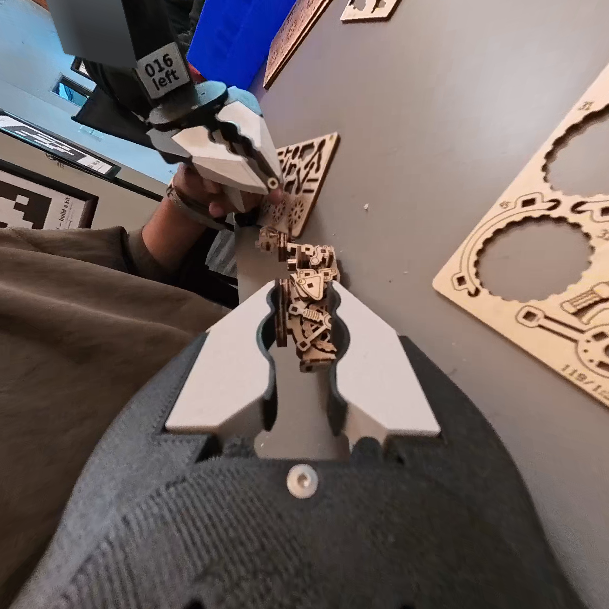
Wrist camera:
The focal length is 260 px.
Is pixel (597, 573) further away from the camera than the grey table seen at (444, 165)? No.
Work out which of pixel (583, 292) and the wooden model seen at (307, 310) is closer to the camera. Pixel (583, 292).
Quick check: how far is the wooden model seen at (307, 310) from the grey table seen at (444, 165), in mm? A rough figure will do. 105 millimetres.
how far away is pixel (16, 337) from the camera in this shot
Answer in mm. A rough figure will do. 228 millimetres.
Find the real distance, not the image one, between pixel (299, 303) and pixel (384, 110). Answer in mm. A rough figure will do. 152 millimetres.
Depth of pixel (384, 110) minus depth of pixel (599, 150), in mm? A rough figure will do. 90 millimetres.
